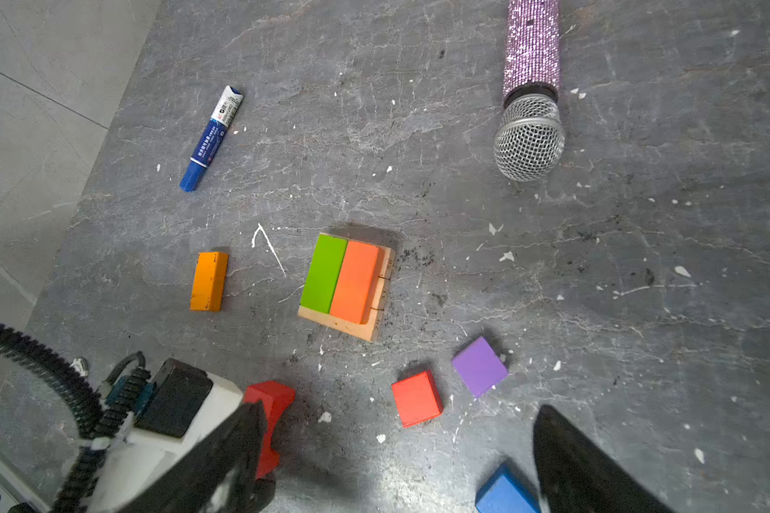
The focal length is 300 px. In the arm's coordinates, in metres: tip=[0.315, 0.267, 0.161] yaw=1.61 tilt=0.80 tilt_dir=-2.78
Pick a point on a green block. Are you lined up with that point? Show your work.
Green block: pixel (320, 286)
Spot straight below the gripper: (455, 369)
Gap right in the picture ≈ -0.106 m
Gap up in the picture ≈ 0.062 m
Picture right, in the arm's axes = (cos(yaw), sin(yaw)) = (cos(1.61), sin(1.61)) = (-0.039, 0.999)
Picture up, in the arm's axes = (-sin(yaw), cos(yaw)) = (-0.999, -0.039)
Move = gap right * picture right + gap up * picture up = -0.106 * (-0.039, 0.999) + 0.062 * (-0.999, -0.039) = (-0.058, -0.108) m
Goal = tip + move = (0.315, 0.267) + (-0.058, -0.108) = (0.257, 0.159) m
Distance to move = sqrt((-0.058)^2 + (-0.108)^2) = 0.123 m
Lined up (within 0.02 m)? 0.123 >= 0.02, so no
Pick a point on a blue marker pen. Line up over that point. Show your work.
Blue marker pen: pixel (231, 98)
Spot straight below the gripper: (455, 369)
Gap right in the picture ≈ -0.247 m
Gap up in the picture ≈ 0.286 m
Picture right, in the arm's axes = (cos(yaw), sin(yaw)) = (cos(1.61), sin(1.61)) = (-0.039, 0.999)
Picture up, in the arm's axes = (-sin(yaw), cos(yaw)) = (-0.999, -0.039)
Move = gap right * picture right + gap up * picture up = -0.247 * (-0.039, 0.999) + 0.286 * (-0.999, -0.039) = (-0.276, -0.258) m
Goal = tip + move = (0.315, 0.267) + (-0.276, -0.258) = (0.039, 0.009) m
Distance to move = sqrt((-0.276)^2 + (-0.258)^2) = 0.378 m
Lined up already (within 0.02 m)? 0.378 >= 0.02, so no
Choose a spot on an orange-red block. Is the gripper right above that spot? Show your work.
Orange-red block: pixel (364, 256)
Spot straight below the gripper: (455, 369)
Gap right in the picture ≈ -0.065 m
Gap up in the picture ≈ 0.084 m
Picture right, in the arm's axes = (cos(yaw), sin(yaw)) = (cos(1.61), sin(1.61)) = (-0.039, 0.999)
Picture up, in the arm's axes = (-sin(yaw), cos(yaw)) = (-0.999, -0.039)
Move = gap right * picture right + gap up * picture up = -0.065 * (-0.039, 0.999) + 0.084 * (-0.999, -0.039) = (-0.081, -0.068) m
Goal = tip + move = (0.315, 0.267) + (-0.081, -0.068) = (0.234, 0.199) m
Distance to move = sqrt((-0.081)^2 + (-0.068)^2) = 0.106 m
Lined up (within 0.02 m)? 0.106 >= 0.02, so no
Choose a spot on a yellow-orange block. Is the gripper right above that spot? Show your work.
Yellow-orange block: pixel (207, 290)
Spot straight below the gripper: (455, 369)
Gap right in the picture ≈ -0.246 m
Gap up in the picture ≈ 0.070 m
Picture right, in the arm's axes = (cos(yaw), sin(yaw)) = (cos(1.61), sin(1.61)) = (-0.039, 0.999)
Picture up, in the arm's axes = (-sin(yaw), cos(yaw)) = (-0.999, -0.039)
Move = gap right * picture right + gap up * picture up = -0.246 * (-0.039, 0.999) + 0.070 * (-0.999, -0.039) = (-0.060, -0.248) m
Goal = tip + move = (0.315, 0.267) + (-0.060, -0.248) = (0.255, 0.019) m
Distance to move = sqrt((-0.060)^2 + (-0.248)^2) = 0.255 m
Lined up (within 0.02 m)? 0.255 >= 0.02, so no
